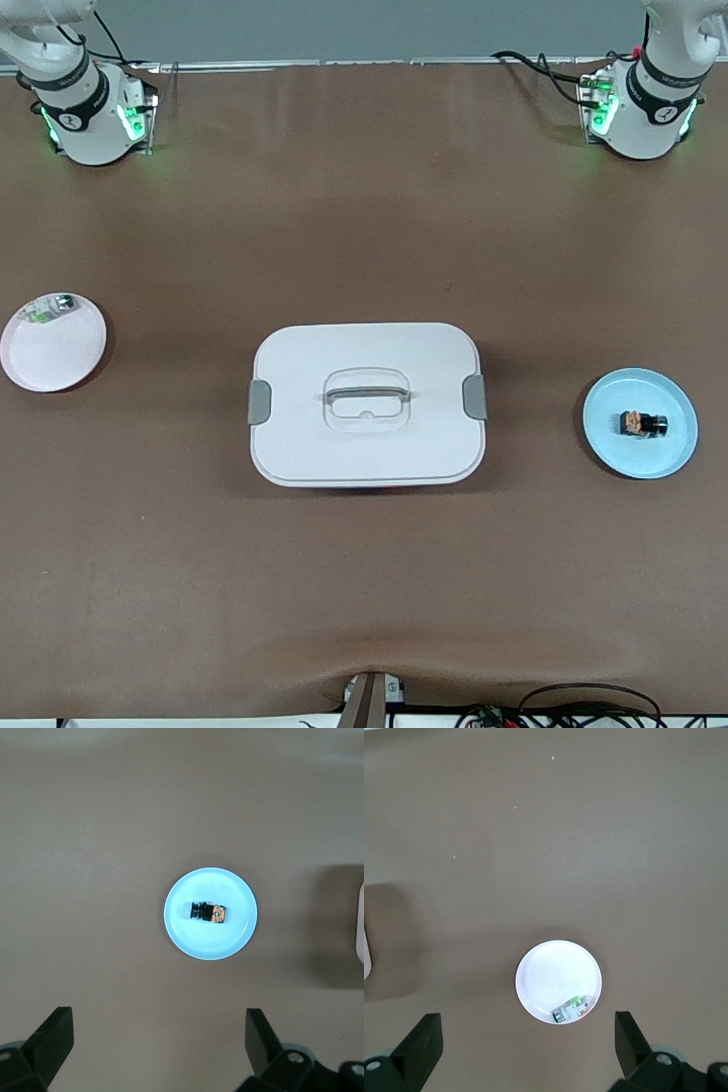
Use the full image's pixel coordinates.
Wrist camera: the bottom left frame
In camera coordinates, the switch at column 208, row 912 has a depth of 579 millimeters.
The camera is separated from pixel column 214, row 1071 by 632 millimeters.
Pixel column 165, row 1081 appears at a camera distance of 635 millimeters.
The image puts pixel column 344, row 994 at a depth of 617 millimeters.
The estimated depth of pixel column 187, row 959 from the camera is 616 millimeters.
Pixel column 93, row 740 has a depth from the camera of 585 millimeters.
